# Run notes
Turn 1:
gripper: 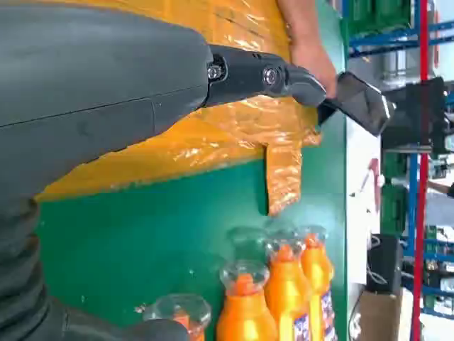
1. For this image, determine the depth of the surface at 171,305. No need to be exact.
0.31 m
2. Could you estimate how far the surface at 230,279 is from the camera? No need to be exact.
0.38 m
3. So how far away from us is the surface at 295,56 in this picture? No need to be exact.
0.53 m
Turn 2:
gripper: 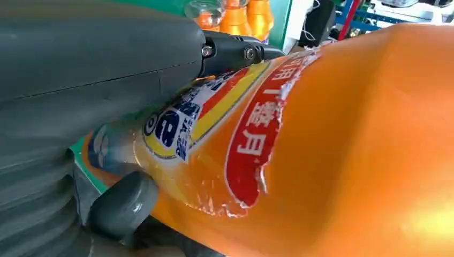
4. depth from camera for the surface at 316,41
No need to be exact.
1.00 m
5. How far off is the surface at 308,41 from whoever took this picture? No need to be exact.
1.00 m
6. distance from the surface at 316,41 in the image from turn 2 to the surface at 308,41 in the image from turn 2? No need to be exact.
0.04 m
